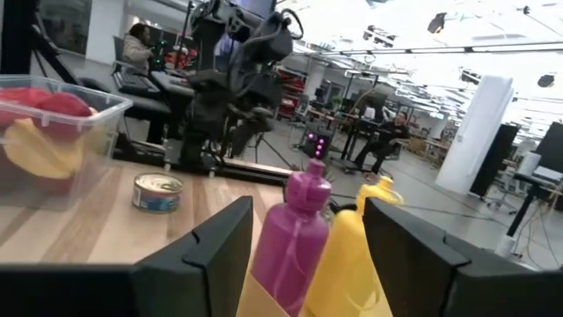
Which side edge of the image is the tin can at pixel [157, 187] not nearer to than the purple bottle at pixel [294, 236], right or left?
right
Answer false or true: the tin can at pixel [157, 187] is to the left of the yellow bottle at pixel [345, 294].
true
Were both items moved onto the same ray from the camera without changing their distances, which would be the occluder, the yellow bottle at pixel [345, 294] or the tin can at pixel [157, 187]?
the yellow bottle
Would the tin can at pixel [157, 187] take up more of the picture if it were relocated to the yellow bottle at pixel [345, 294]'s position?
yes
